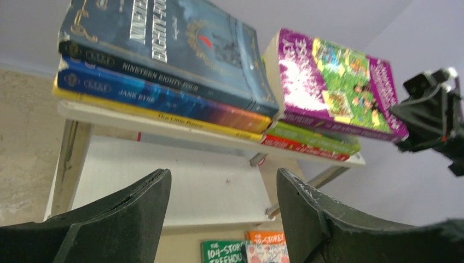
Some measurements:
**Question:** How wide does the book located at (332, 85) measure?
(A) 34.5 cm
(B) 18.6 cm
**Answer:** (B)

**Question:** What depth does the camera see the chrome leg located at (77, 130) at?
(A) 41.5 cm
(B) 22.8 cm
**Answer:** (B)

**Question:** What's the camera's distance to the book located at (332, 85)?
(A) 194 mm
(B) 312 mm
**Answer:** (B)

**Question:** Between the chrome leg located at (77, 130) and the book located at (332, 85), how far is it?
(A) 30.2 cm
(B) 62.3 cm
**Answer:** (A)

